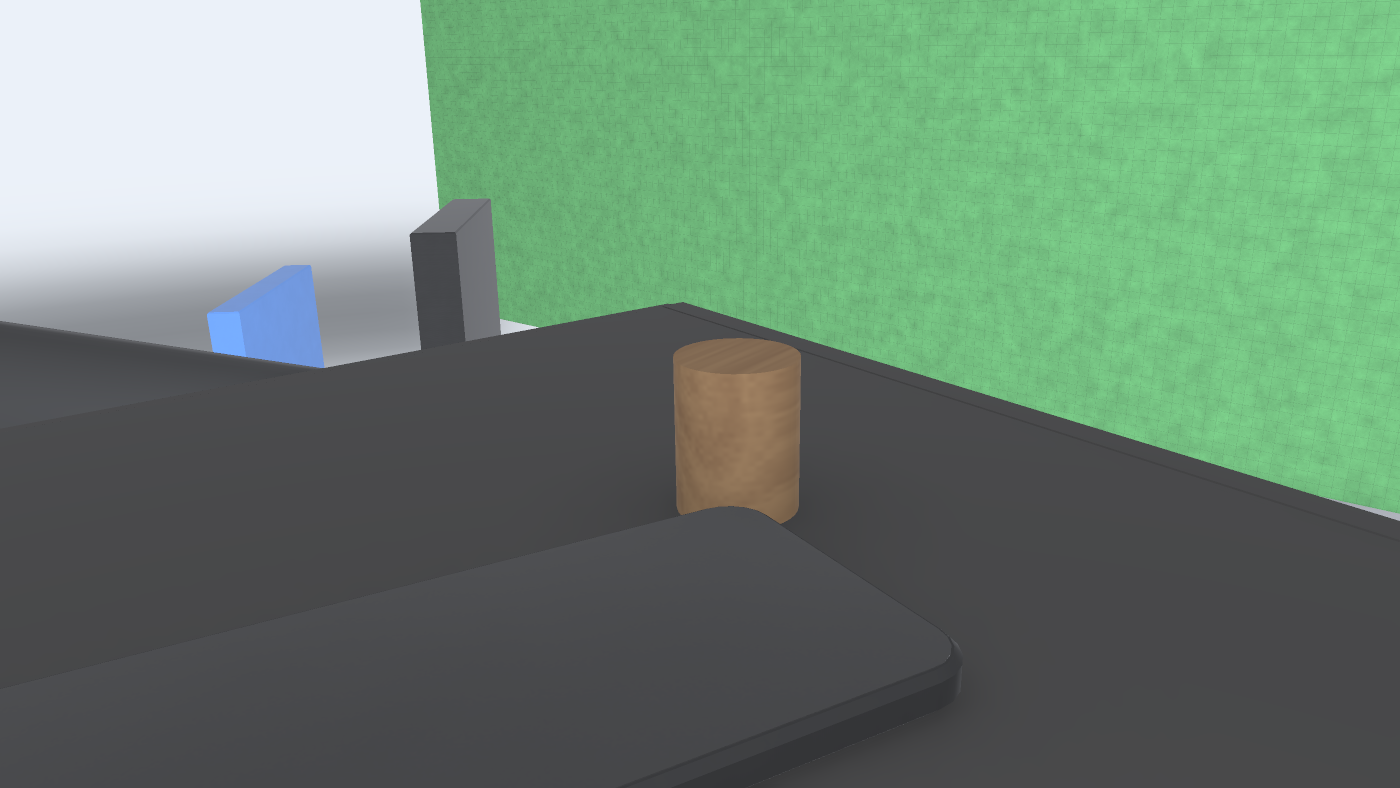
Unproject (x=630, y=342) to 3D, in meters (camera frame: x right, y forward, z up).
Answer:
(-0.025, 0.391, 0.019)

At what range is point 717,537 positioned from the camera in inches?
8.62

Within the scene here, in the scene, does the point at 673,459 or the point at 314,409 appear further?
the point at 314,409

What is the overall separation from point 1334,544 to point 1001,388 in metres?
4.049

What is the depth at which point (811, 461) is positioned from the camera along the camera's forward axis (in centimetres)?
27.9

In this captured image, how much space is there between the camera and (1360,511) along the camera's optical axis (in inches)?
9.61

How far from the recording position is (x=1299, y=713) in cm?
17.3

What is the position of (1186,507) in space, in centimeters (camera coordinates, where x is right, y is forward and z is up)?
(11.3, 24.9, -2.6)

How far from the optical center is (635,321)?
0.419 metres

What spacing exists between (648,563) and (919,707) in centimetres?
6.1

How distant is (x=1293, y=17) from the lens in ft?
10.602

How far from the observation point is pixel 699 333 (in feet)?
1.316

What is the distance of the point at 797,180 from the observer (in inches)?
176.66

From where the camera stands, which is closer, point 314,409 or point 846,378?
point 314,409

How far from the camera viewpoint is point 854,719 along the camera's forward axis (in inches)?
6.45

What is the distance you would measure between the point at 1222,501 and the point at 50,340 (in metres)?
0.402

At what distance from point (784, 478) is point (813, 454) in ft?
0.145

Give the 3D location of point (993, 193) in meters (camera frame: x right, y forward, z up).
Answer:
(1.083, 3.965, 0.740)

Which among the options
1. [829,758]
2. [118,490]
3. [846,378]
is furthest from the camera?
[846,378]

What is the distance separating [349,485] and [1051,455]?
0.180 m

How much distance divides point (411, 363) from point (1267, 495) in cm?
26.3

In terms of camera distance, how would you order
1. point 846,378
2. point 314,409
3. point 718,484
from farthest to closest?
point 846,378
point 314,409
point 718,484

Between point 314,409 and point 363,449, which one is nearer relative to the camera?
point 363,449
